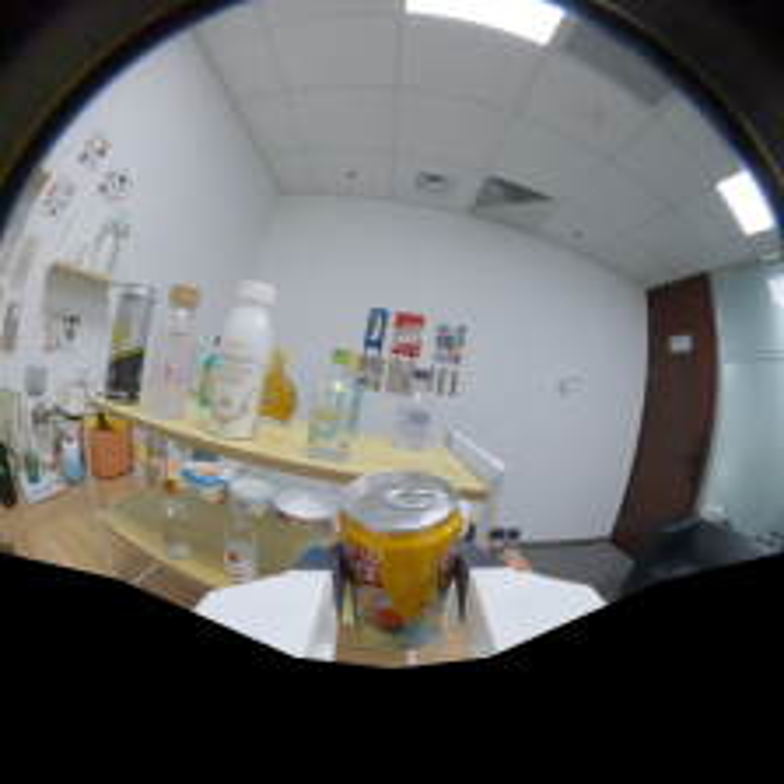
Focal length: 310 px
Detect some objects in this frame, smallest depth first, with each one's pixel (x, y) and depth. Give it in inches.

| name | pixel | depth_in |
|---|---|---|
| white plastic bottle | [243, 358] | 9.7 |
| small glass bottle | [173, 523] | 9.8 |
| clear plastic bottle | [334, 404] | 9.8 |
| clear plastic bottle | [173, 355] | 10.0 |
| small glass bottle | [239, 544] | 10.1 |
| clear plastic bottle | [414, 411] | 14.1 |
| small glass bottle | [278, 393] | 14.2 |
| plastic food bowl | [208, 481] | 24.1 |
| plastic food bowl | [250, 498] | 24.3 |

